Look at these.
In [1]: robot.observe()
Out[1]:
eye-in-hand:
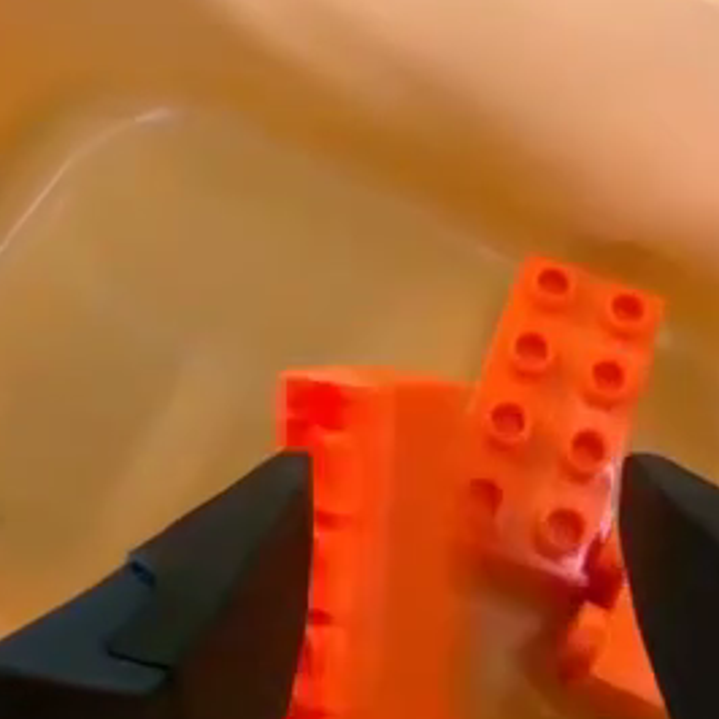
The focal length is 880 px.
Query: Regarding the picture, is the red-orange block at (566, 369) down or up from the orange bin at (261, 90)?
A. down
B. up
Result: A
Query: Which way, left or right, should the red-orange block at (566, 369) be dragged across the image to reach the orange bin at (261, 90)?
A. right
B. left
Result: B
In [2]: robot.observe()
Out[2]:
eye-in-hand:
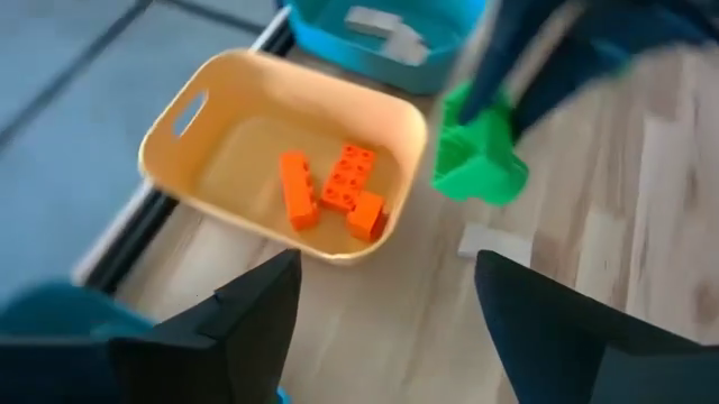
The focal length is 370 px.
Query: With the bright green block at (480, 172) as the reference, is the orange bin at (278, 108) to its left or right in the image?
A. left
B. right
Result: A
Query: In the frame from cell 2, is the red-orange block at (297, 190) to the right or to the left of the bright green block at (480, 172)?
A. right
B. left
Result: B
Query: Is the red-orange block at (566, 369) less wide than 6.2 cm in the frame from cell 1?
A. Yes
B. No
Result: A
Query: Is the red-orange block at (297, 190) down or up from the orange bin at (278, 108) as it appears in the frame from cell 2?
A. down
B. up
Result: A
